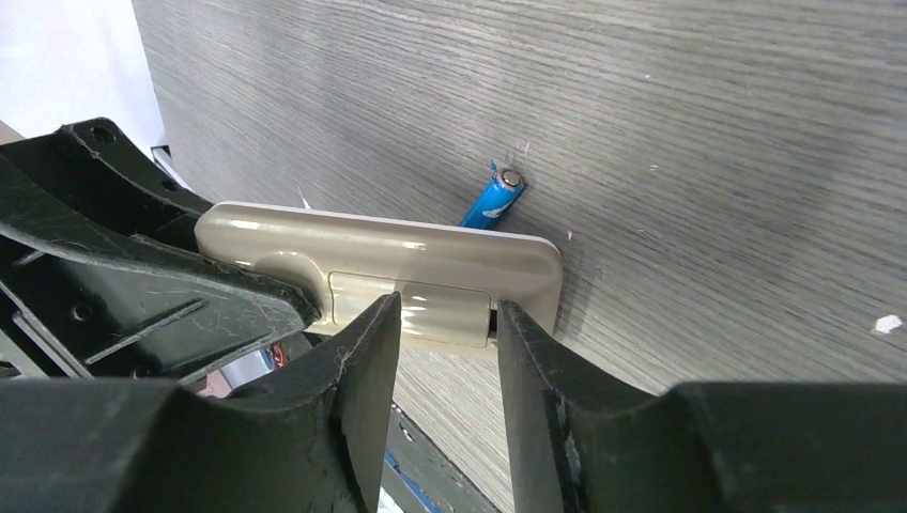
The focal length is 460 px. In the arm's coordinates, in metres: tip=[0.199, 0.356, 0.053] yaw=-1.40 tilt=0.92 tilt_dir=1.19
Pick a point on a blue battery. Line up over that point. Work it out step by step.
Blue battery: pixel (494, 199)
Where the gripper would land: (451, 308)
Offset right in the picture: about -0.008 m (measured in the arm's xy plane; from this camera angle, the point appears right of the landing spot)
Offset up in the picture: about 0.029 m
Picture right, in the arm's axes = (cos(yaw), sin(yaw)) = (cos(-1.40), sin(-1.40)) = (0.170, -0.985)
Picture up, in the arm's axes = (-sin(yaw), cos(yaw)) = (0.985, 0.170)
Move = offset right * picture right + offset up * picture up = -0.008 * (0.170, -0.985) + 0.029 * (0.985, 0.170) = (0.027, 0.013) m
Goal = tip + move = (0.199, 0.356) + (0.027, 0.013) = (0.226, 0.369) m
Distance to move = sqrt(0.027^2 + 0.013^2) = 0.030 m
Lined up before the move (within 0.02 m)? 0.030 >= 0.02, so no
